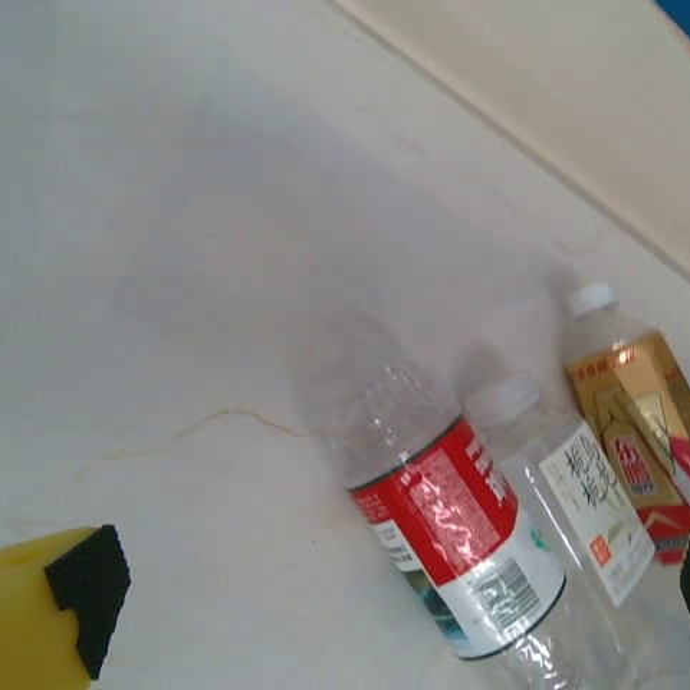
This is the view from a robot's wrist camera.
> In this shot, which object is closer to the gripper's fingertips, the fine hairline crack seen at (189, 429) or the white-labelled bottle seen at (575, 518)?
the fine hairline crack
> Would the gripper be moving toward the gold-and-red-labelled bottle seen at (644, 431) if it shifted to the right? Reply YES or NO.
YES
